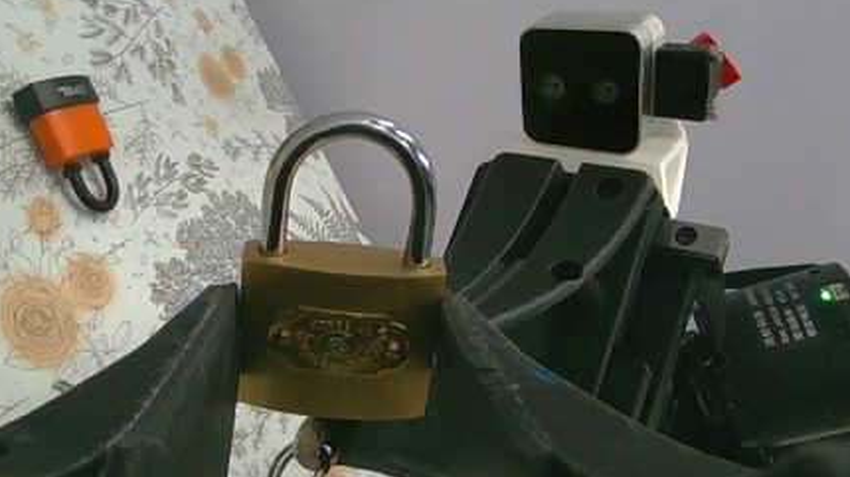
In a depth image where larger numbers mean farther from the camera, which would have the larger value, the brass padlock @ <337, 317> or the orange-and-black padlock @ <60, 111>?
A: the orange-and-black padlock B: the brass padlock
A
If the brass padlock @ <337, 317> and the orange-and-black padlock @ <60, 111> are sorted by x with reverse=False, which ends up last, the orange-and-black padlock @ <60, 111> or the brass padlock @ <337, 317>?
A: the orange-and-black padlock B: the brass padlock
B
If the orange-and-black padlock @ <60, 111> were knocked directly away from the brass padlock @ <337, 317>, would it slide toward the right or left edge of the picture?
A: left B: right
A
